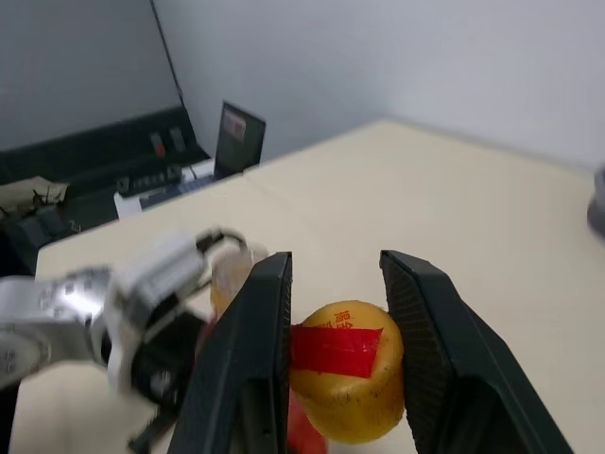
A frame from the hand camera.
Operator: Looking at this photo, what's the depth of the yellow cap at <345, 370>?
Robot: The yellow cap at <345, 370> sits about 7.5 centimeters away.
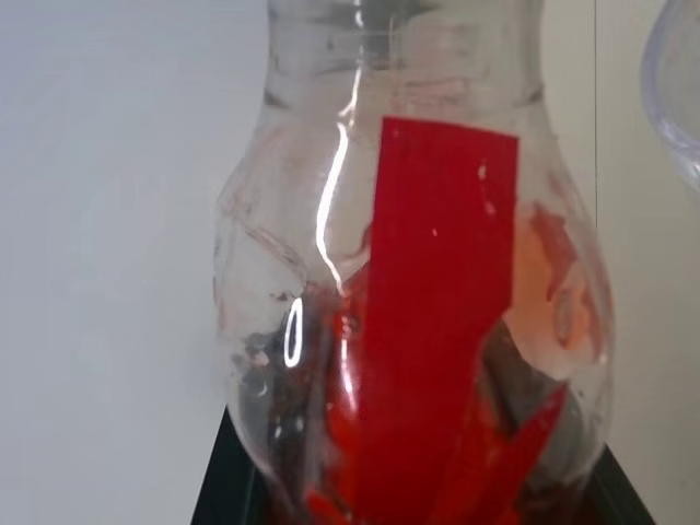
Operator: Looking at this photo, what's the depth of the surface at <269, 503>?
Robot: The surface at <269, 503> sits about 6.0 centimeters away.
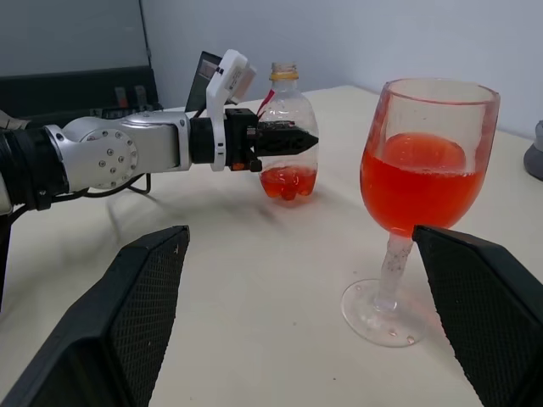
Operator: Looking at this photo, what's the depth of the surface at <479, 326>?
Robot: The surface at <479, 326> sits about 7.2 centimeters away.
